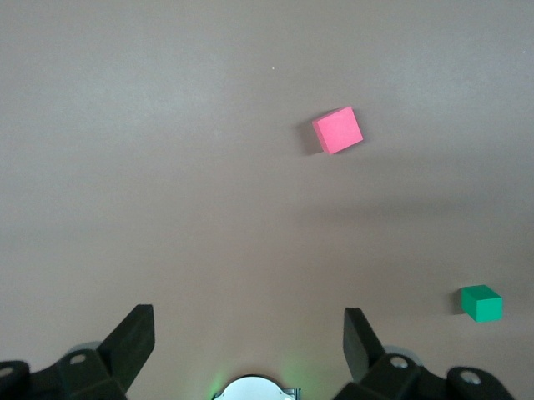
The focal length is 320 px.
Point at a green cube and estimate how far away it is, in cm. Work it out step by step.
Location: (481, 302)
Endpoints: (481, 285), (481, 322)
Span in pixels = 322 - 285 = 37 px
True span ~ 7.3 cm
Distance from the camera = focal length * true span / span in pixels = 320 * 7.3 / 37 = 63.1 cm
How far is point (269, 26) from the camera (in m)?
0.540
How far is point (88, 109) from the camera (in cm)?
57.1
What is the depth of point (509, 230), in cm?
63.4
